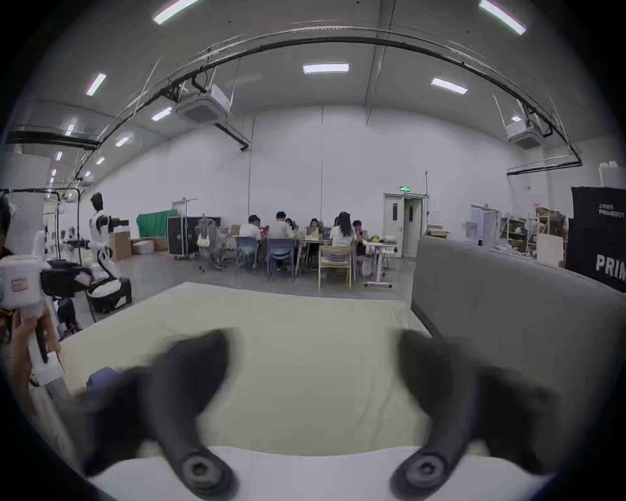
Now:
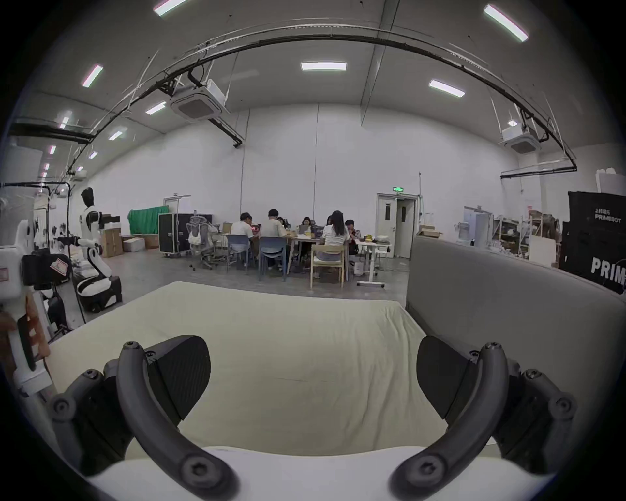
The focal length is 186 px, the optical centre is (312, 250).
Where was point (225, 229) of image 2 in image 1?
[233, 232]
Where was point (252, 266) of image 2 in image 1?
[261, 267]
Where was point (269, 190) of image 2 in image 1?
[276, 192]
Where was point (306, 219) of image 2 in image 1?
[314, 221]
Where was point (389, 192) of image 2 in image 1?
[396, 192]
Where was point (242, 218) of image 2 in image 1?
[250, 220]
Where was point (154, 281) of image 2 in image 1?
[164, 283]
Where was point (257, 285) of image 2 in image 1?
[265, 286]
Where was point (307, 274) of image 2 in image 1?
[315, 274]
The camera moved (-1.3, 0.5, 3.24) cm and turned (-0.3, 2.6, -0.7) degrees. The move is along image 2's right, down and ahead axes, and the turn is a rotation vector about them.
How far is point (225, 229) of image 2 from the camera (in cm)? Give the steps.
Match in image 1: (233, 232)
Lens distortion: too large to triangulate
Depth by eye ≈ 429.9 cm
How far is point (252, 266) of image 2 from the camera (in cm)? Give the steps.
Match in image 1: (261, 267)
Lens distortion: small
Corrected for the turn = (261, 267) rotated by (0.3, -2.6, 0.7) degrees = (252, 266)
Shift in x = 252 − 252 = 0 px, too small to triangulate
Depth by eye ≈ 422.7 cm
